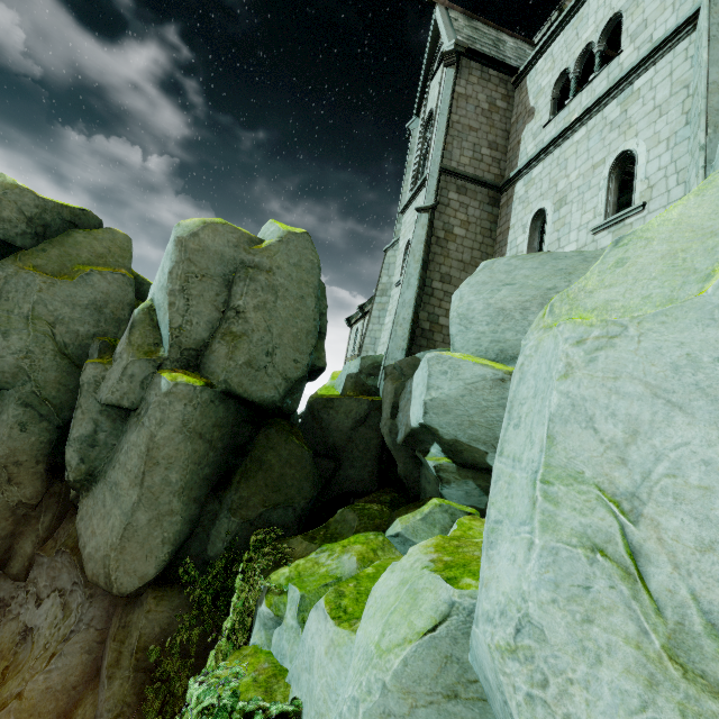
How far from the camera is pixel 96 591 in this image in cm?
809

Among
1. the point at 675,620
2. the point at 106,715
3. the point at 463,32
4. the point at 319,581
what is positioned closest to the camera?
the point at 675,620

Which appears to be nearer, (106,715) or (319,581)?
(319,581)

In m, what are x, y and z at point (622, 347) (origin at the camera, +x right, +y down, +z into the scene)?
(1.61, -0.07, 2.20)

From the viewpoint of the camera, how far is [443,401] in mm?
7414

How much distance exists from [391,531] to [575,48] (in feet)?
54.8

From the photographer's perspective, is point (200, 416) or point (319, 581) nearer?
point (319, 581)

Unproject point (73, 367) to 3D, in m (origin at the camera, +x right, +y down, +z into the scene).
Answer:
(-7.05, 0.21, 8.86)

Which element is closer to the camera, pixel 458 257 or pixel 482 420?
pixel 482 420

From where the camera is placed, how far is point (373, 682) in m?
3.10

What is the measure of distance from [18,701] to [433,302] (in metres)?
15.0

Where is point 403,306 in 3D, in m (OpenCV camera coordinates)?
(1.67, -2.01, 13.52)

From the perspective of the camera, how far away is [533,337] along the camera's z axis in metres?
3.10

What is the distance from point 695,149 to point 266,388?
10.6 meters

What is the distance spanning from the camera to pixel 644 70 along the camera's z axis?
31.1 ft

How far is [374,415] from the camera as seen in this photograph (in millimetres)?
12070

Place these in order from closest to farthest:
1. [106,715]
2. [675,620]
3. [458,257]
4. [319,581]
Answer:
[675,620] < [319,581] < [106,715] < [458,257]

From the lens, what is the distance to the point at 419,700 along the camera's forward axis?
2.92 m

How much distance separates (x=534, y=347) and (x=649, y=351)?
0.93m

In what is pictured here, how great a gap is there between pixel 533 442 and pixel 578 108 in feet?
46.2

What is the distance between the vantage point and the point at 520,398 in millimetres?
2941

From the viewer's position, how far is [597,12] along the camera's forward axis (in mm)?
11812

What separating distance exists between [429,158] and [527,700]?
58.1 ft
